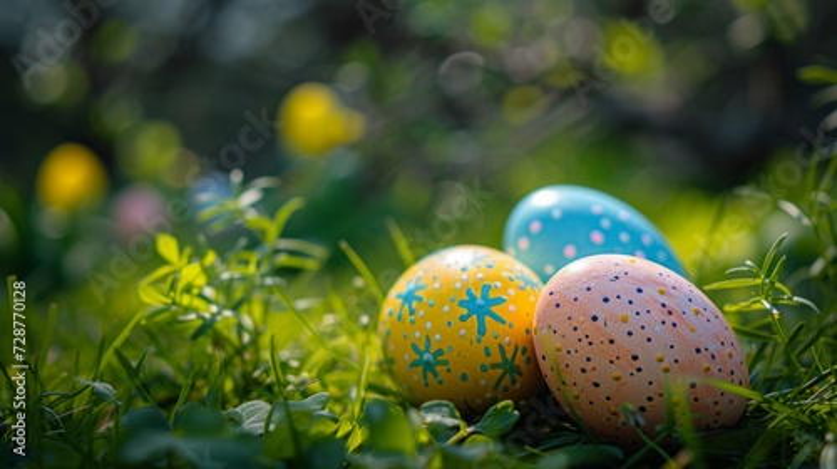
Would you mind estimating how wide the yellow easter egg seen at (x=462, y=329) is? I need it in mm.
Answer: It's about 43 mm across.
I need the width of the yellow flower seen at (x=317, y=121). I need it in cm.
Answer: About 3.9 cm, judging by the image.
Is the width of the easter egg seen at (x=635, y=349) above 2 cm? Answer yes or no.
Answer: Yes
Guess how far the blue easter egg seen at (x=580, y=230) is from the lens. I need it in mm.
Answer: 367 mm or so.
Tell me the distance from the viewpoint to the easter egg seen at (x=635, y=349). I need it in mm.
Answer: Roughly 301 mm.
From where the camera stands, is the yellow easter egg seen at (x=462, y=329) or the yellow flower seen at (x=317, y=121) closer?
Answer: The yellow easter egg is in front.
